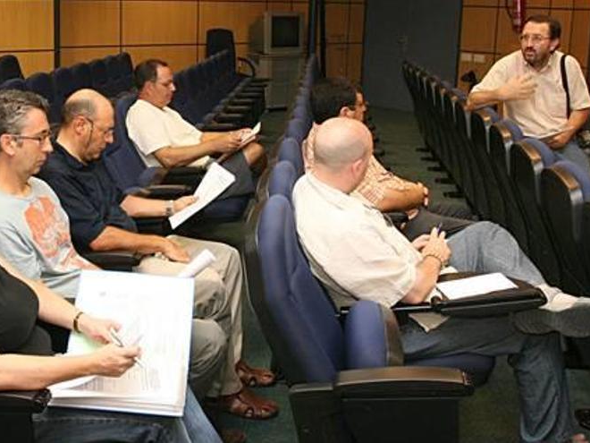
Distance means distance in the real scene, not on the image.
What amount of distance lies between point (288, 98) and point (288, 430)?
35.4 feet

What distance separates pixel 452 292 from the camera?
2.84 metres

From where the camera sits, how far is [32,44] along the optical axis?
9561mm

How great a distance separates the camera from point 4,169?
3.01m

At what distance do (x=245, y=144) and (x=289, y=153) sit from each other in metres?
1.83

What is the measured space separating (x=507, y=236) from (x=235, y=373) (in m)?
1.05

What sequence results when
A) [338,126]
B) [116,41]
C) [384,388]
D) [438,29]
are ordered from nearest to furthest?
1. [384,388]
2. [338,126]
3. [116,41]
4. [438,29]

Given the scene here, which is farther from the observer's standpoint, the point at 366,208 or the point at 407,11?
the point at 407,11

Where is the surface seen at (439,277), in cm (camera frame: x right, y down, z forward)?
(44, 17, 300)

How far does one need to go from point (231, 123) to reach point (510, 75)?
7.99ft

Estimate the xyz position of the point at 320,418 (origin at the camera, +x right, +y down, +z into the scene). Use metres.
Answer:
(0.06, 0.45, 2.24)

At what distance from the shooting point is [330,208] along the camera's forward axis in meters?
2.78

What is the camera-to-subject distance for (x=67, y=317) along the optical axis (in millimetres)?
2631

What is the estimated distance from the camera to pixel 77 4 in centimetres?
1044

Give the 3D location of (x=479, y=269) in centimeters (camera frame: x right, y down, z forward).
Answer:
(64, 17, 336)

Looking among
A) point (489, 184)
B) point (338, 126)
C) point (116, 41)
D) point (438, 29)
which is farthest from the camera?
point (438, 29)

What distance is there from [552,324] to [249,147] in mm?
3081

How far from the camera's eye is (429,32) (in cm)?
1438

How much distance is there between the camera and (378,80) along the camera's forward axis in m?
15.3

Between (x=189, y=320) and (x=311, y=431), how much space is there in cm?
51

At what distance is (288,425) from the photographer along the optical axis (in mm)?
3334

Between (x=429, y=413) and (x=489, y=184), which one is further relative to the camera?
(x=489, y=184)

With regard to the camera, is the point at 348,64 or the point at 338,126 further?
the point at 348,64
